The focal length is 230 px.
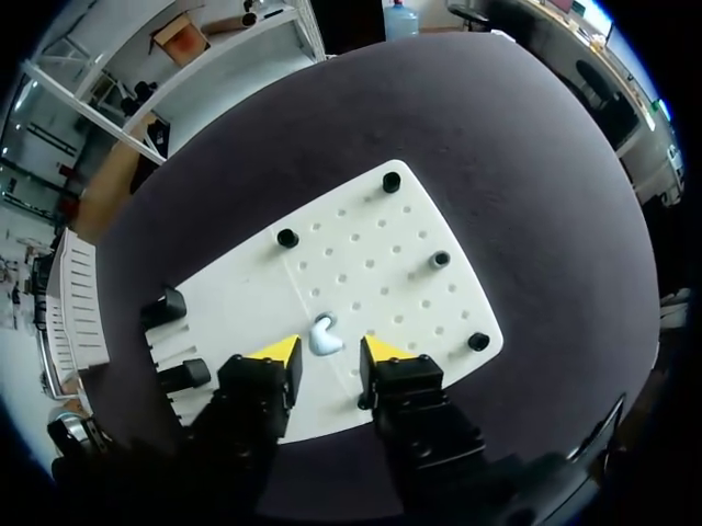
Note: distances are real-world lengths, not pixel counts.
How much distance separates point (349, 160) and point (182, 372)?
0.721 feet

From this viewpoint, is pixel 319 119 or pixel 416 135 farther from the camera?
pixel 319 119

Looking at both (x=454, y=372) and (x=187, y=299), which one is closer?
(x=454, y=372)

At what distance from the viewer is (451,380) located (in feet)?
0.408

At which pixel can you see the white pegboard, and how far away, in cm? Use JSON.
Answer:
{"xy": [361, 236], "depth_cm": 15.3}

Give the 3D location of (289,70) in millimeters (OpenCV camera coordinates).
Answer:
(-289, -1104, 1035)

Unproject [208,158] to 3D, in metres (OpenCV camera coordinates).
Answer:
(-0.140, -0.106, 0.209)

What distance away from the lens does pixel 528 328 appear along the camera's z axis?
12.4 centimetres

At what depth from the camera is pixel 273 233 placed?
0.544 feet

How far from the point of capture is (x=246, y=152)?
0.198 meters

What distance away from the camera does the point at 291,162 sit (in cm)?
18.4

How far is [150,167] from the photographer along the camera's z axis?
3.592ft

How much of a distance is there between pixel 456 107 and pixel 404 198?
0.407 feet

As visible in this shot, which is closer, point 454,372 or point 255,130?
point 454,372

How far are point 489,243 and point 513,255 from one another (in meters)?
0.024

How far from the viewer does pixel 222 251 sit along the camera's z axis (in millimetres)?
181

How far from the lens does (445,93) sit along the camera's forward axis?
0.172m

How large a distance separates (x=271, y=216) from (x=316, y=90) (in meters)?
0.149
